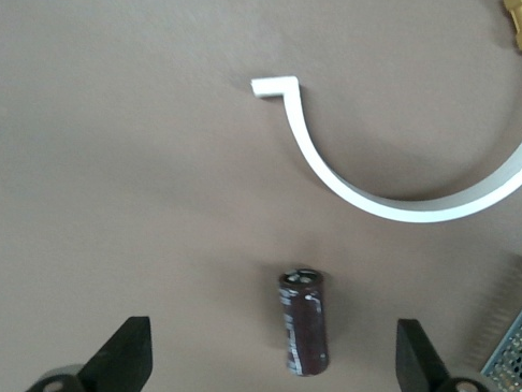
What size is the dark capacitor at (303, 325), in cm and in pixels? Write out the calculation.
Real size ≈ 6.7 cm
Opposite edges: (300, 268), (307, 375)
Size in pixels = √((307 - 300)² + (375 - 268)²) = 107 px
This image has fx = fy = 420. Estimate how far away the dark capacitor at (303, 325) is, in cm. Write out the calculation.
Distance from the camera = focal length × real size / size in pixels = 420 × 6.7 / 107 = 26.3 cm
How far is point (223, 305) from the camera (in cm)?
28.7
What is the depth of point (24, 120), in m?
0.268
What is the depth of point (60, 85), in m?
0.263
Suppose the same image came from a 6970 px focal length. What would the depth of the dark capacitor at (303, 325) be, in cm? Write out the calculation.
Distance from the camera = focal length × real size / size in pixels = 6970 × 6.7 / 107 = 436.4 cm
